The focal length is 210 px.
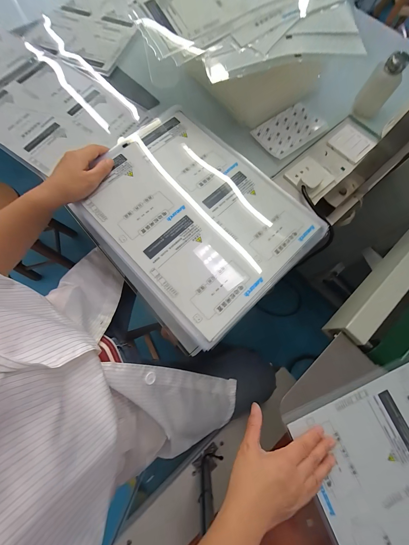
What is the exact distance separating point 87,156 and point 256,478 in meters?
0.537

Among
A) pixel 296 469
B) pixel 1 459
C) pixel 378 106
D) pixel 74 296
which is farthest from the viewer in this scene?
pixel 378 106

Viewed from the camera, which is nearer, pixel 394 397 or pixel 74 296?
pixel 394 397

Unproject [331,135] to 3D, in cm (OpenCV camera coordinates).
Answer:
(31.7, -34.1, 52.8)

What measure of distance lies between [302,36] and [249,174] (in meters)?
0.244

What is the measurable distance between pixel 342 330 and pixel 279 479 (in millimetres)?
237

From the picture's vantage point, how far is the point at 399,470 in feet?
1.045

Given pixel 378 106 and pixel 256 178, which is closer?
pixel 256 178

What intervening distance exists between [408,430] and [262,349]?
32.90 inches

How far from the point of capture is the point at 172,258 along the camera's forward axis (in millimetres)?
346

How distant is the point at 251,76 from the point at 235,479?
1.990 ft

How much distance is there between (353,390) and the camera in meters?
0.345

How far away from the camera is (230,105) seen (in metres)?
0.434

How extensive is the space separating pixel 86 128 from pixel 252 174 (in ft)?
1.488

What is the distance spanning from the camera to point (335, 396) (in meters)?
0.341

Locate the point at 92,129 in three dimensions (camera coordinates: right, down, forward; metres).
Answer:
(-0.282, -0.360, 0.535)

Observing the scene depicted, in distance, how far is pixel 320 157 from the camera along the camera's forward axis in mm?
517

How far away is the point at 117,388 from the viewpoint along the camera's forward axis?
0.313 meters

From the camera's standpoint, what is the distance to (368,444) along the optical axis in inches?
12.85

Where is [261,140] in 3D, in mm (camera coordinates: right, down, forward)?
(136, -317, 508)

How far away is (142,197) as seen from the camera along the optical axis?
378 millimetres

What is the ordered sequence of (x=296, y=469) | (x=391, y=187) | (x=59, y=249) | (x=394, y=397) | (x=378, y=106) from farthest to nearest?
(x=59, y=249) → (x=391, y=187) → (x=378, y=106) → (x=394, y=397) → (x=296, y=469)

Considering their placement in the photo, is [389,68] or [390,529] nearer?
[390,529]
